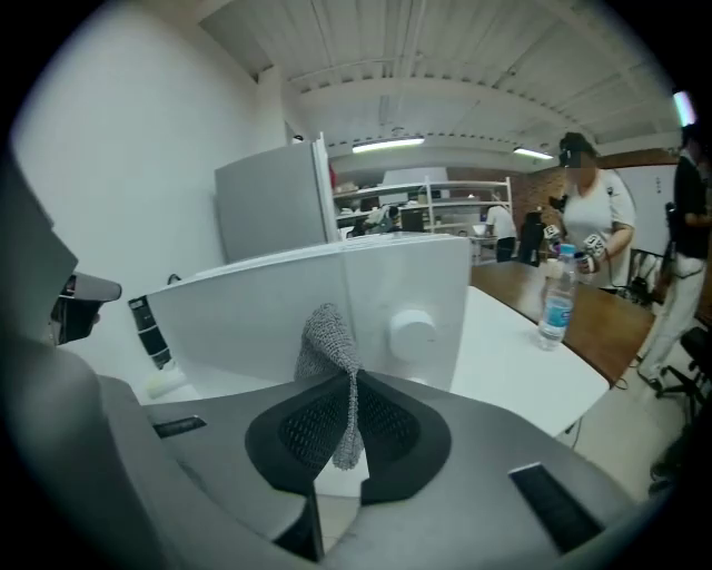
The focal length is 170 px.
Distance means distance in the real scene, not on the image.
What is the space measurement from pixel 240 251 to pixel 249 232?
0.117 meters

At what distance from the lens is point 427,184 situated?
3430mm

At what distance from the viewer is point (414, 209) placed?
369.9 centimetres

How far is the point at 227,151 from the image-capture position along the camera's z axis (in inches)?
33.77

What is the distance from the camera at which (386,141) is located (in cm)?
277.5

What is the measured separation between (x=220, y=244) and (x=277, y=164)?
590 millimetres

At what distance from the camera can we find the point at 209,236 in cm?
78.0

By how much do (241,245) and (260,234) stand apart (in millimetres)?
131

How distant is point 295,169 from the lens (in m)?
0.714

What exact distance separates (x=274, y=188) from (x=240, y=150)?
2.794 feet

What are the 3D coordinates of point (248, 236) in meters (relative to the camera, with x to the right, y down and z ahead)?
(-0.564, -0.259, 0.786)

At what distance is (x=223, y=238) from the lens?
0.881m

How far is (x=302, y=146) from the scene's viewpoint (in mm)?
683

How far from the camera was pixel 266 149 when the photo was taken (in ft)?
4.119

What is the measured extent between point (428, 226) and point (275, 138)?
3.567 m

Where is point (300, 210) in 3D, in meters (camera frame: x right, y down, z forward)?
(-0.268, -0.369, 0.771)

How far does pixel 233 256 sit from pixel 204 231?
24.4 centimetres

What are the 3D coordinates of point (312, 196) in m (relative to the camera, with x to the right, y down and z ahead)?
(-0.211, -0.436, 0.755)
